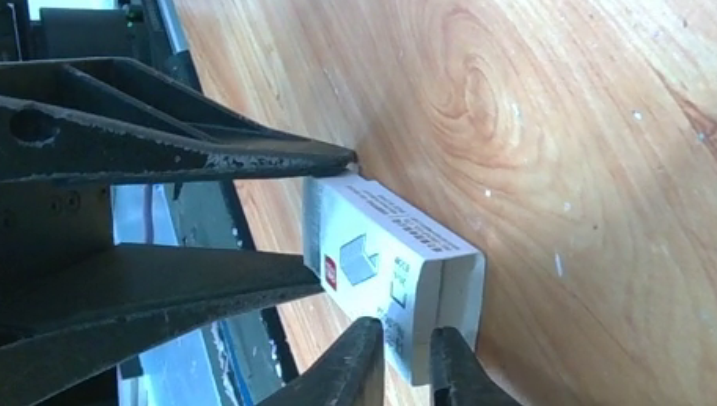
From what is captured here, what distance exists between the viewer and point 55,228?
0.200 meters

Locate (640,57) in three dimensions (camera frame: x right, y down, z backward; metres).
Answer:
(0.043, -0.022, -0.099)

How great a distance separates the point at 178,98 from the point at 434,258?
10.6 centimetres

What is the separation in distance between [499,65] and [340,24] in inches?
3.10

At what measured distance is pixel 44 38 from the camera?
428mm

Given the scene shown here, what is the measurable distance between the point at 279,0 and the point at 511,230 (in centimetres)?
14.9

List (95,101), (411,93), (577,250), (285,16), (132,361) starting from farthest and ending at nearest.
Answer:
(132,361)
(285,16)
(95,101)
(411,93)
(577,250)

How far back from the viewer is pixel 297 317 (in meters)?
0.266

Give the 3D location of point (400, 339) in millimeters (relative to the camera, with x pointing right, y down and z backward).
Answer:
(10, 30, -147)

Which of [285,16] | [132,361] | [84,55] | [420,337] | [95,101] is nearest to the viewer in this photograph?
[420,337]

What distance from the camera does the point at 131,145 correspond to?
6.47 inches

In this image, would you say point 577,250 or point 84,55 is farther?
point 84,55

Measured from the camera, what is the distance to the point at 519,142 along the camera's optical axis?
128 mm

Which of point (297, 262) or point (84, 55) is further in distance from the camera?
point (84, 55)

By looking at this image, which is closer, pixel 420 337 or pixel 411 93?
pixel 420 337

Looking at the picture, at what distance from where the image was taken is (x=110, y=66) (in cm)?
20.9

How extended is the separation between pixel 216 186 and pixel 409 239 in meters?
0.236

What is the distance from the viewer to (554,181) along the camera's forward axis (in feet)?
0.392

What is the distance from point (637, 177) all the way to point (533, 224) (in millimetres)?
28

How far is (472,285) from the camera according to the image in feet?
0.464

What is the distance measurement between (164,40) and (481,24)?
1.142 feet

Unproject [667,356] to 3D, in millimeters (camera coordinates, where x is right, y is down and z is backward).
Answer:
(48, 24, -98)

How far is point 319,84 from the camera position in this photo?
0.721ft
